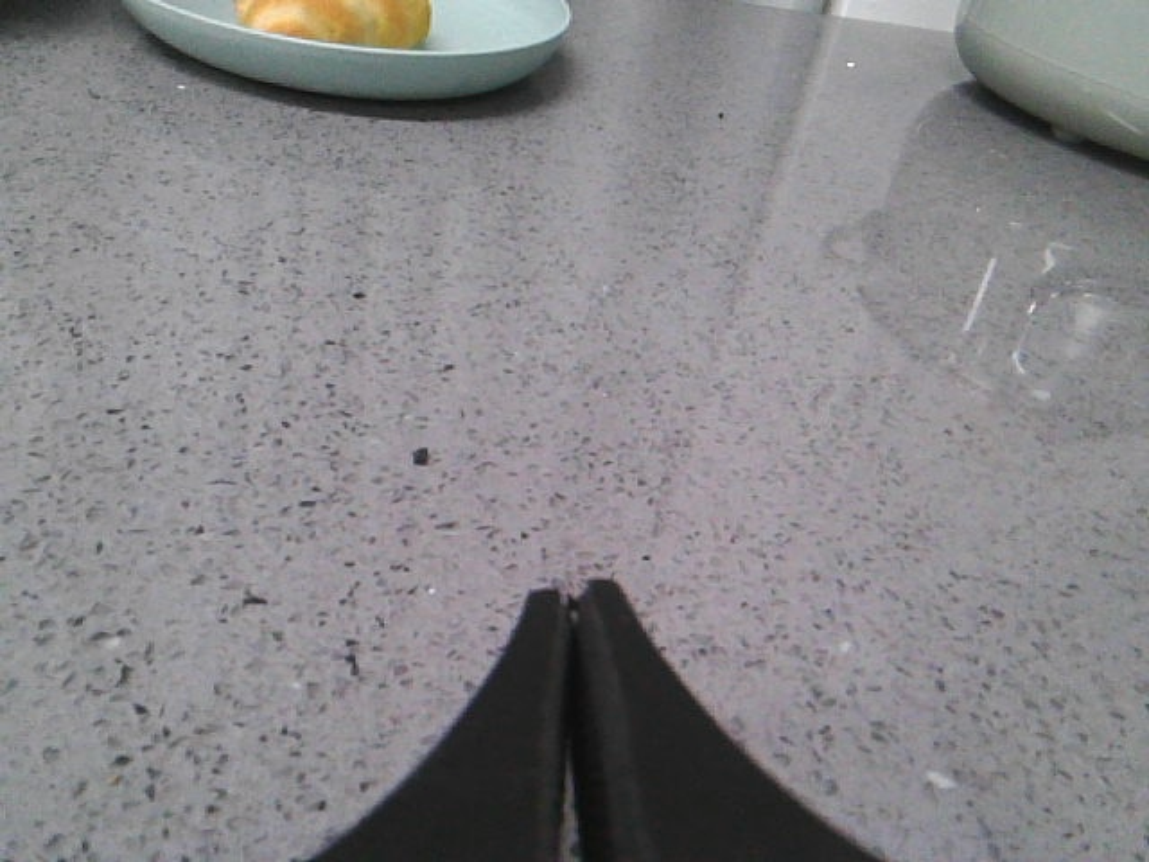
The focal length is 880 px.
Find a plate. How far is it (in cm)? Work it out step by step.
Pixel: (460, 52)
Edges: (178, 50), (555, 50)
Span in the image = 555 - 178 = 377 px
Physical span: about 15.0 cm
Distance = focal length * physical span / span in the image = 880 * 15.0 / 377 = 35.0 cm
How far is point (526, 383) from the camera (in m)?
0.225
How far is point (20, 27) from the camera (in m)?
0.358
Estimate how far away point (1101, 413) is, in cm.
26.0
